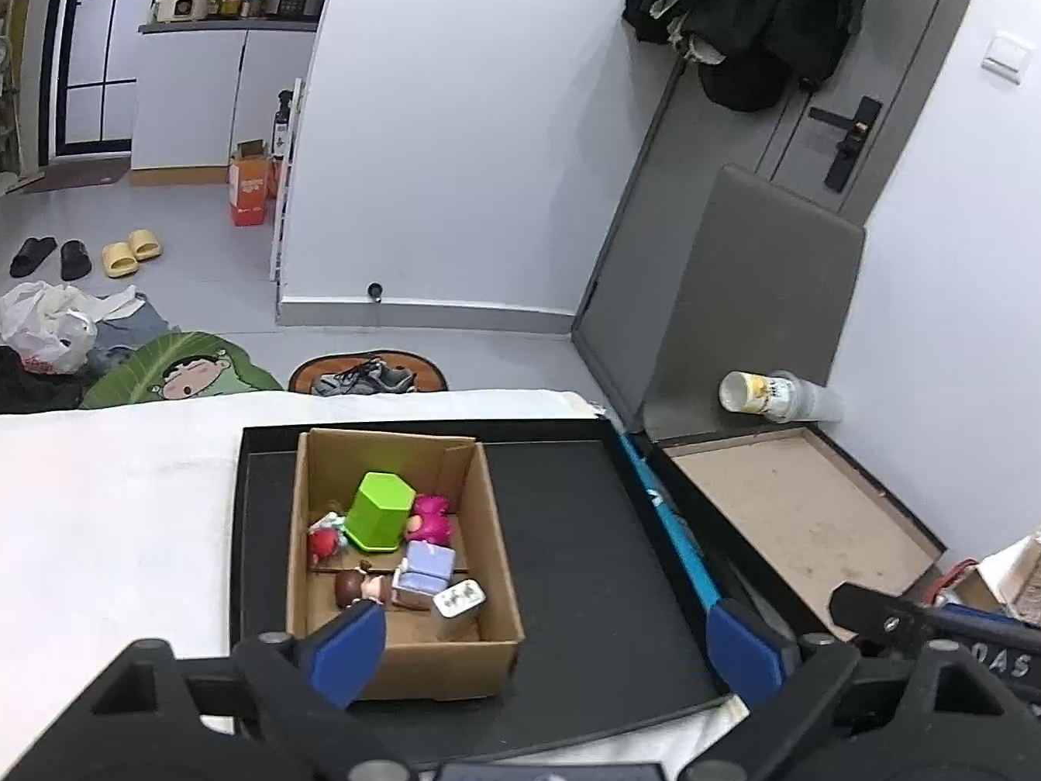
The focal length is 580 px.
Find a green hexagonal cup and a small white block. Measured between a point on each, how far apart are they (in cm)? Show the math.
Green hexagonal cup: at (379, 512), depth ≈ 46.5 cm
Small white block: at (460, 597), depth ≈ 43.2 cm
Gap across the image ≈ 9.7 cm
Depth gap = 46.5 − 43.2 = 3.3 cm
Straight-line distance = √(gap across the image² + depth gap²) = √(9.7² + 3.3²) = 10.2 cm
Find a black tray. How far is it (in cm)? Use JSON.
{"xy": [594, 543], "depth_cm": 59.1}
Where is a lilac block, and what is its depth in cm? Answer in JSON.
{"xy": [425, 566], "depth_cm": 45.4}
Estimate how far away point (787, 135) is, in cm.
101.2
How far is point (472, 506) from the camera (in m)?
0.507
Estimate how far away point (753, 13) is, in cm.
83.9
